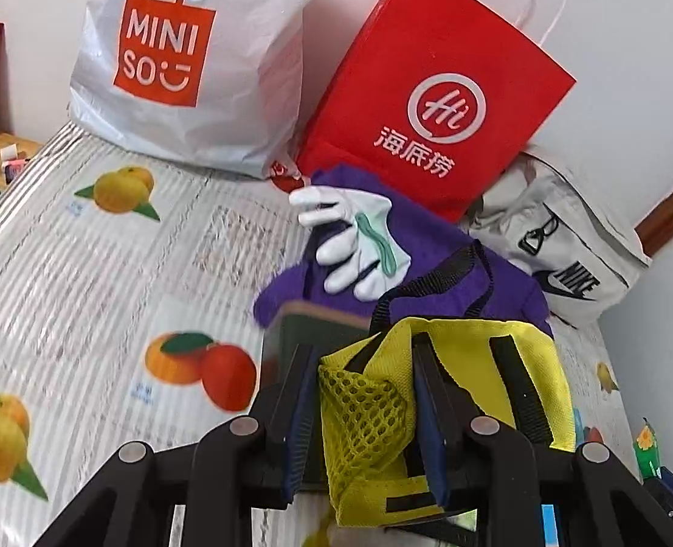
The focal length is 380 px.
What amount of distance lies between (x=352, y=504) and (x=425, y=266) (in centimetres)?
36.6

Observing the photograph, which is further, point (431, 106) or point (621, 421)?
point (621, 421)

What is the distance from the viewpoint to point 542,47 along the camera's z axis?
0.385m

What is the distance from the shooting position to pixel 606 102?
0.433m

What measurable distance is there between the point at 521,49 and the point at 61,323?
47.3cm

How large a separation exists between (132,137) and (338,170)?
0.748 feet

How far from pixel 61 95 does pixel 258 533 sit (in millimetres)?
507

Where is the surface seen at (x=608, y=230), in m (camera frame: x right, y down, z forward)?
(0.397, -0.060, 0.439)

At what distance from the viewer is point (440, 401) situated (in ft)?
0.282

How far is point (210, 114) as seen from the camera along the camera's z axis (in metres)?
0.285

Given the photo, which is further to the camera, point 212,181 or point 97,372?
point 212,181

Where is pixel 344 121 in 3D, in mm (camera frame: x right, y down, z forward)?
(7, -164, 382)

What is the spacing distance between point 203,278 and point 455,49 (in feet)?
1.034

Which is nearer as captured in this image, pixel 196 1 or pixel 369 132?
pixel 196 1

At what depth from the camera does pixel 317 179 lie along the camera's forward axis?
0.427 meters

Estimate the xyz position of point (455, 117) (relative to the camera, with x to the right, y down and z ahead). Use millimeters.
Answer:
(127, -168, 363)

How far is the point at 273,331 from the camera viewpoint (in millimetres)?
255

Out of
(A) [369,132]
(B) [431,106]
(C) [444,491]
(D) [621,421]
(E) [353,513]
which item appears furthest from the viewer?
(D) [621,421]

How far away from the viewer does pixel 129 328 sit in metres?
0.243

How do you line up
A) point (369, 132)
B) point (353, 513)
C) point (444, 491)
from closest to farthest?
point (444, 491), point (353, 513), point (369, 132)

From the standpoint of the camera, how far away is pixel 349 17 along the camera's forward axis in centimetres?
37.5

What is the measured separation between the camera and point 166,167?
341mm

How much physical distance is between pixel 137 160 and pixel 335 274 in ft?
0.759
